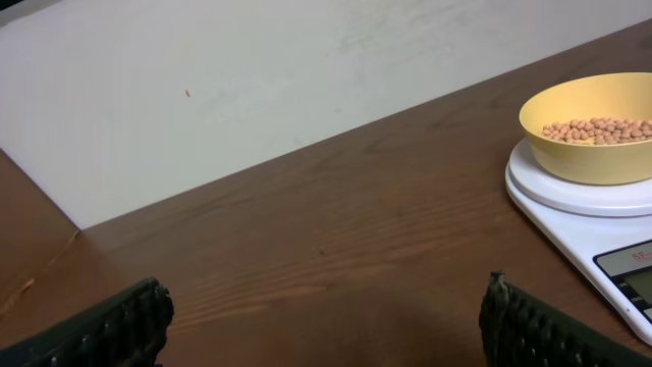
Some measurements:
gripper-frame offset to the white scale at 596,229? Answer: 0.198 metres right, then 0.064 metres down, then 0.132 metres forward
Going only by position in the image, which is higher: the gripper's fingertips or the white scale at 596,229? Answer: The white scale at 596,229
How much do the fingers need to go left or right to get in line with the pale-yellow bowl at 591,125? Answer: 0.236 metres right
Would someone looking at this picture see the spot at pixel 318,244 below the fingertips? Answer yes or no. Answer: No
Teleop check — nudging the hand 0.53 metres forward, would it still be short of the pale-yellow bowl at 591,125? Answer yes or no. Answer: No
